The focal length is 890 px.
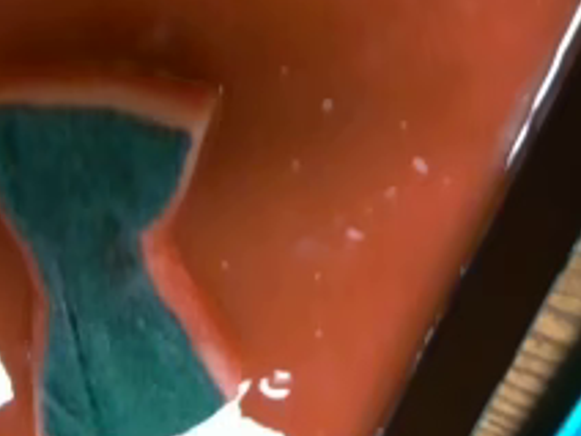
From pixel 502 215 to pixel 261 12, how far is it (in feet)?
0.278

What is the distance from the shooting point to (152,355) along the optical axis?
0.736ft

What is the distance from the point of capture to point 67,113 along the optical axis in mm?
199

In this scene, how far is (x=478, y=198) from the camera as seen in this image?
0.242 metres

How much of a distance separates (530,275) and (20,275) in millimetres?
131

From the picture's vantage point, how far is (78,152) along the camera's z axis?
0.201 m

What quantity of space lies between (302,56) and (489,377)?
9.5cm

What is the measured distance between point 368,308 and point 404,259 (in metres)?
0.018

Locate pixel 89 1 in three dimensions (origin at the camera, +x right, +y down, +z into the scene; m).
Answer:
(-0.047, -0.052, 0.216)

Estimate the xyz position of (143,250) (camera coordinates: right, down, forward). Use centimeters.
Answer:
(-3.3, 0.7, 21.7)

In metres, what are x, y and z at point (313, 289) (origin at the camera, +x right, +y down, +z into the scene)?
(0.007, 0.019, 0.250)

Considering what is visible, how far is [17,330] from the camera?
9.83 inches

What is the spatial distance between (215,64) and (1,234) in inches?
2.74

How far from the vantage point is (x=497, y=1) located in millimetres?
220

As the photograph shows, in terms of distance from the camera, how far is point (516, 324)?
22.2 cm

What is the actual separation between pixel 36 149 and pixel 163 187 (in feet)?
0.091

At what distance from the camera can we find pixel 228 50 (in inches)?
8.76

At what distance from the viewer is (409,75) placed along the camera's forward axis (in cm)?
22.7
